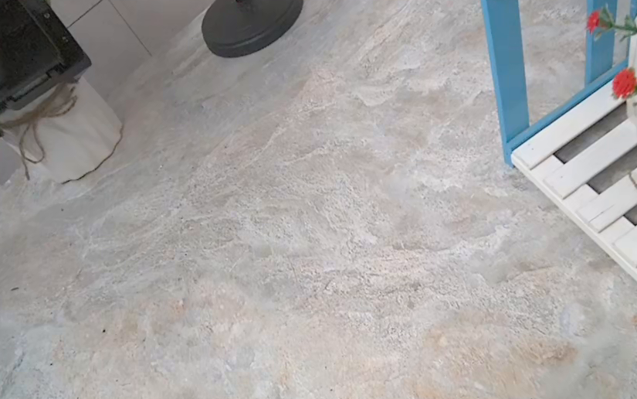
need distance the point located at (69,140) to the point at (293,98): 22.1 cm.
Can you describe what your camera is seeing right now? I see a mottled grey-beige floor with a blue and white slatted stand and red flowers on the right, a round black base at the top, and a white container tied with twine beside a dark object at the upper left.
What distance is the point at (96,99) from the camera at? 59.3 cm.
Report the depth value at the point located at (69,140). 57.0 cm.
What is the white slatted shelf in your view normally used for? It is normally used for holding or displaying things such as plants.
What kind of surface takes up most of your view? A mottled grey and beige stone-like floor
